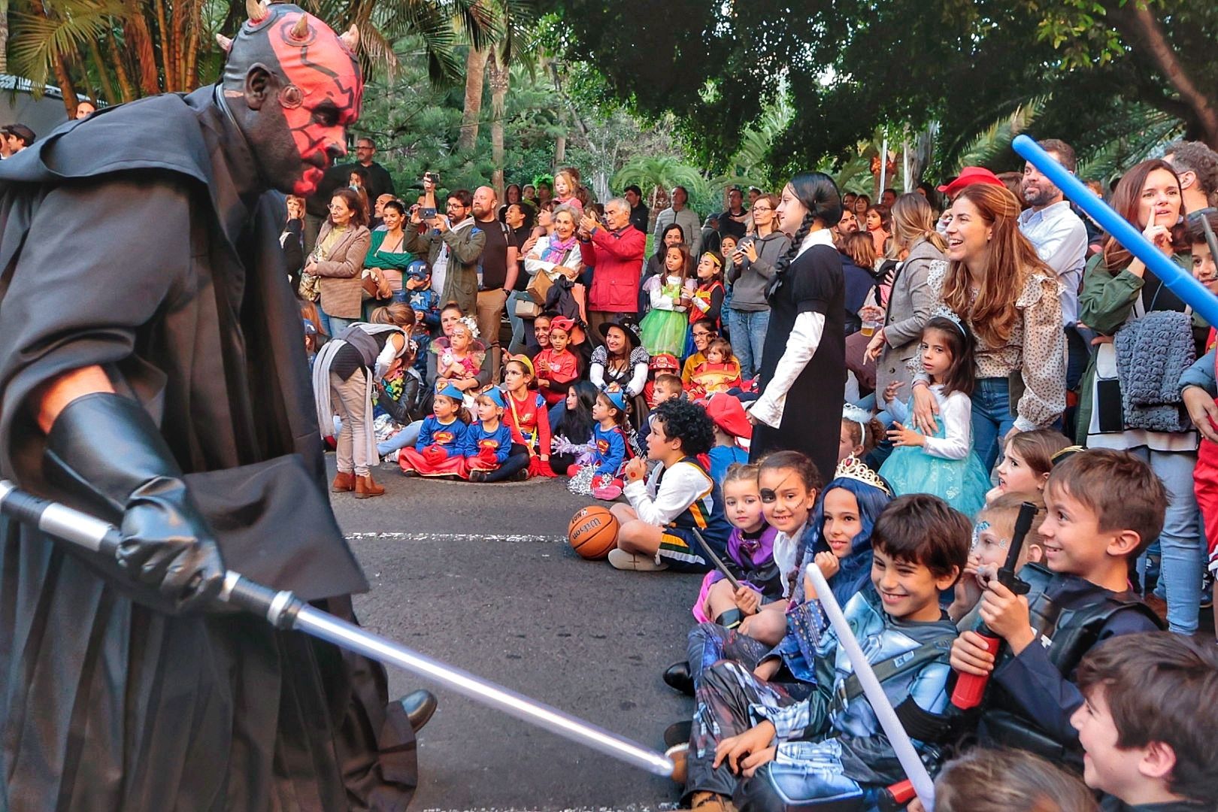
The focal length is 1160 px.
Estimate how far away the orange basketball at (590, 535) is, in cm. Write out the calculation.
Opposite edges: (593, 505), (593, 560)
True size ≈ 29.1 cm
Size in pixels = 560 − 505 = 55 px
Depth = focal length × true size ÷ size in pixels = 1160 × 29.1 ÷ 55 = 613.7 cm
